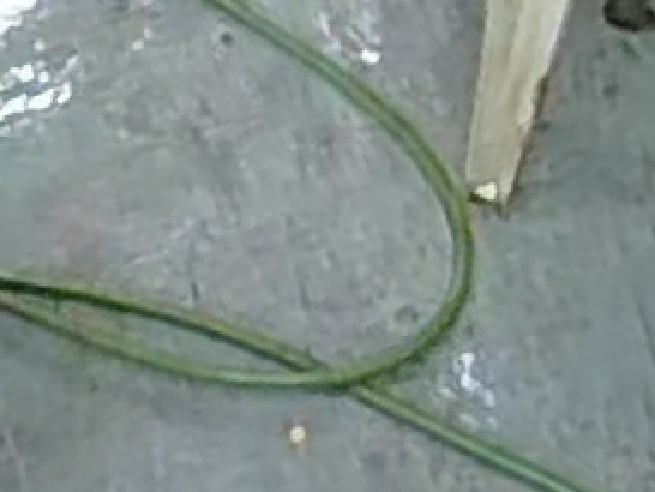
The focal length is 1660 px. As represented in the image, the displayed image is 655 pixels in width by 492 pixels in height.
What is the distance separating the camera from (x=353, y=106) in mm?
1719

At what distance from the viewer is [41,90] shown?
176.2 cm

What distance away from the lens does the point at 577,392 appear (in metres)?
1.55

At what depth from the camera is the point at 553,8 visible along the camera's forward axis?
1.43 meters

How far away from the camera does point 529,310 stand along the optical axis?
1592 millimetres

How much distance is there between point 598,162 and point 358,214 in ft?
0.84

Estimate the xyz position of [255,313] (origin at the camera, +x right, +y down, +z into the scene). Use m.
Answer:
(-0.069, 0.064, 1.585)

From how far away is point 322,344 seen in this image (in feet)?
5.15

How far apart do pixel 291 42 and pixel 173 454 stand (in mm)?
487

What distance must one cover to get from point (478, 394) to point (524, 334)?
7.8 cm

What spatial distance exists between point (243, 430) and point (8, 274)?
0.929ft

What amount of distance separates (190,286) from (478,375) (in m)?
0.29

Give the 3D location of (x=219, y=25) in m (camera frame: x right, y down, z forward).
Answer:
(-0.117, -0.239, 1.795)

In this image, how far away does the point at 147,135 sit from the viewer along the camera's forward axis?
171.8 centimetres

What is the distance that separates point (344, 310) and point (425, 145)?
214 millimetres

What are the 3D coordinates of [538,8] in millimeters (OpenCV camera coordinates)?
(180, -203, 1434)

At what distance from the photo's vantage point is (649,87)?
174.9 cm

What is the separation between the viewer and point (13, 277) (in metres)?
1.60
